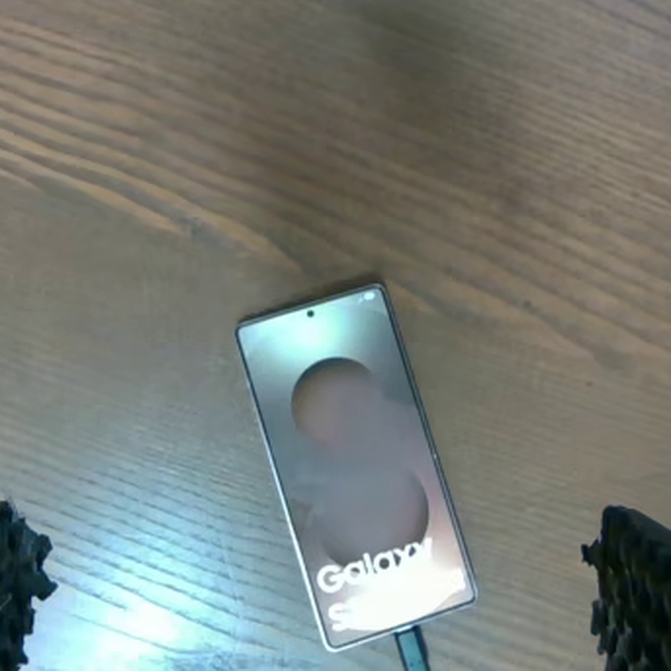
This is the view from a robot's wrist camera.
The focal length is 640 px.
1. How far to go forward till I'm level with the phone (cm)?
18 centimeters
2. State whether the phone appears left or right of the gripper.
right
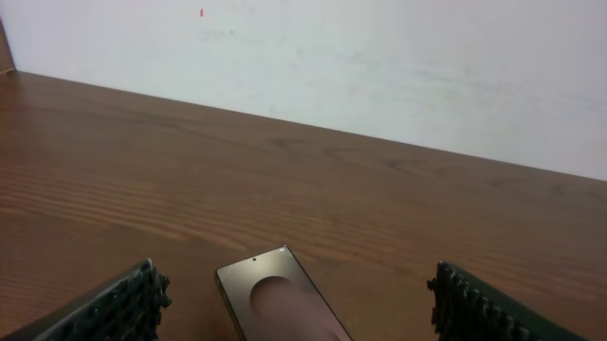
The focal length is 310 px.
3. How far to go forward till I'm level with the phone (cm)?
11 centimeters
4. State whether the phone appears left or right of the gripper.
left
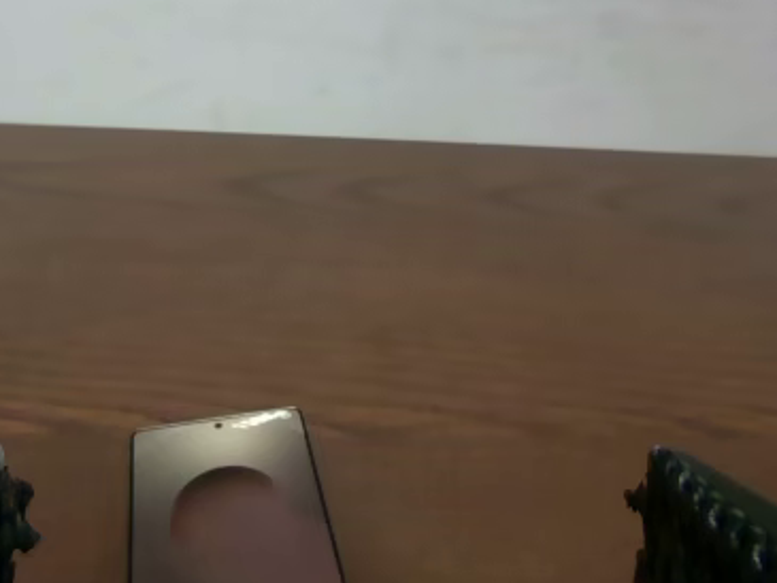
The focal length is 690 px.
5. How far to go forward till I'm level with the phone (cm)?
11 centimeters
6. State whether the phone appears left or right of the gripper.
left
